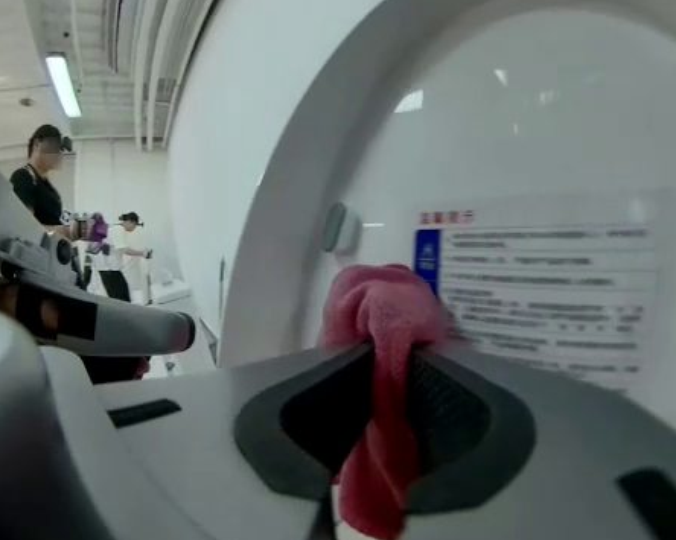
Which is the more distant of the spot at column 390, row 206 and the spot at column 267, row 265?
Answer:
The spot at column 267, row 265
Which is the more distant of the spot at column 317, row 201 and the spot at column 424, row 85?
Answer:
The spot at column 317, row 201
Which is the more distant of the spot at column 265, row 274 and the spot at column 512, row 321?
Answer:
The spot at column 265, row 274
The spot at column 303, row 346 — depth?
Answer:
Roughly 20.9 cm
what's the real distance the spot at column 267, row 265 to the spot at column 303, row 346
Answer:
Roughly 7.9 cm
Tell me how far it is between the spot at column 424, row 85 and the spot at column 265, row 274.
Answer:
Roughly 18.5 cm
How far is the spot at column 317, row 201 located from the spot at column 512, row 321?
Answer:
Roughly 15.9 cm
